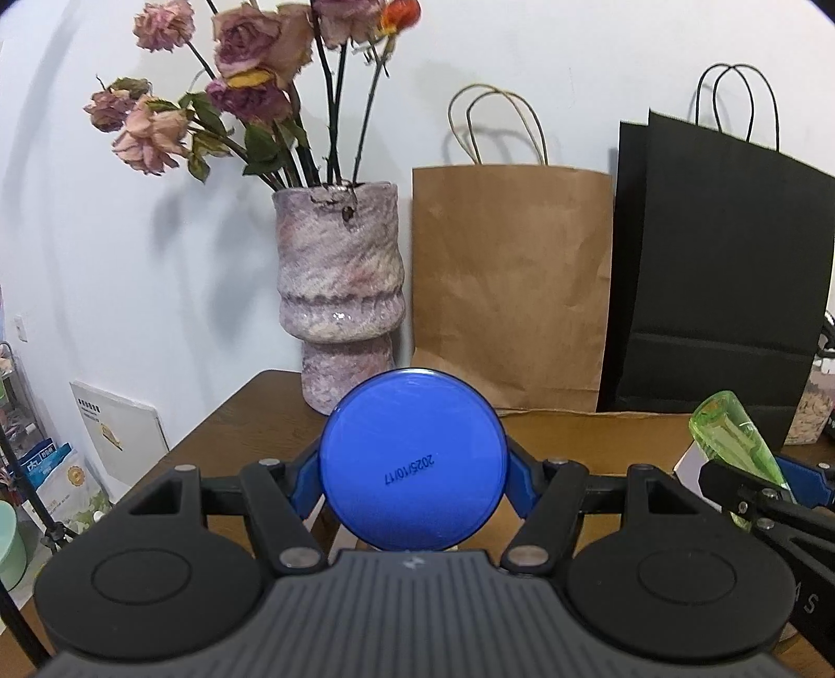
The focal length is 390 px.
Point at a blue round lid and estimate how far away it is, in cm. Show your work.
Pixel: (413, 450)
Edge pixels: (320, 459), (507, 459)
Span in pixels = 507 - 320 = 187 px
Real span ≈ 6.1 cm
Depth = focal length * real span / span in pixels = 390 * 6.1 / 187 = 12.7 cm
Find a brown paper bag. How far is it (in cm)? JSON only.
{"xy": [511, 245], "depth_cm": 35.2}
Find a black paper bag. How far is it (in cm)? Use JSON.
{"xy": [723, 236], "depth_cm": 25.5}
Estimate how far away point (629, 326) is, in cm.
30.8
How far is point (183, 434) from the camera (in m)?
0.68
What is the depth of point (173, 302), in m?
0.56
